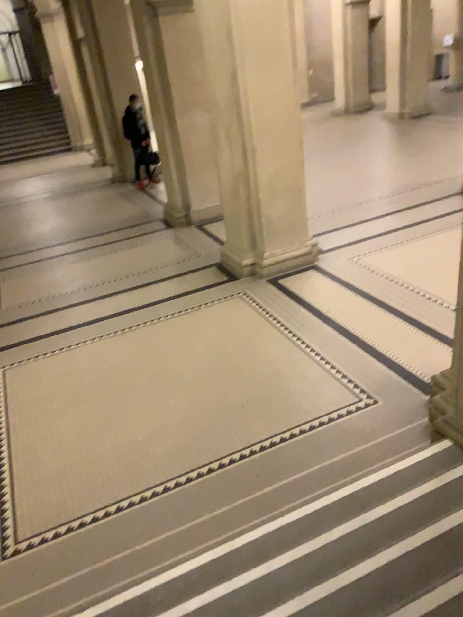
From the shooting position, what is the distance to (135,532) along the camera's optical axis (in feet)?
10.1

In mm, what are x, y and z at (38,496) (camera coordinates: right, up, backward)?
(-1280, -1300, -3406)

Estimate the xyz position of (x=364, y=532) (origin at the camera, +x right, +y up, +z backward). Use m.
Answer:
(0.65, -1.12, -2.48)

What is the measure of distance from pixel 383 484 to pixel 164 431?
1.69 metres

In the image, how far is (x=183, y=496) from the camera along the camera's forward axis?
3287 millimetres

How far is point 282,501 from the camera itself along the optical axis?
10.2 ft

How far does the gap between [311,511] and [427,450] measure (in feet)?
3.08

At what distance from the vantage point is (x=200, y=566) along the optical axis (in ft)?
8.66

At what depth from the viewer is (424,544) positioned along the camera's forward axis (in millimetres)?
2221

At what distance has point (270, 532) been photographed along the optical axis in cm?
276

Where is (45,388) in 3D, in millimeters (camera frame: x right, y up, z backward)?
(-1663, -778, -4598)

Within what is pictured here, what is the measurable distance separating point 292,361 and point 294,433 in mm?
927

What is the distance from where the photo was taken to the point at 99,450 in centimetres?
375

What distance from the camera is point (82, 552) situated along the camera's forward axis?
2.98m

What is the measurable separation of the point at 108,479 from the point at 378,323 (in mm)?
2768

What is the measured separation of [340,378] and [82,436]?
2091mm

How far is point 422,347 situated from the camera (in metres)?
4.40

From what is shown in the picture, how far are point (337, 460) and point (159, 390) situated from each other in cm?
167
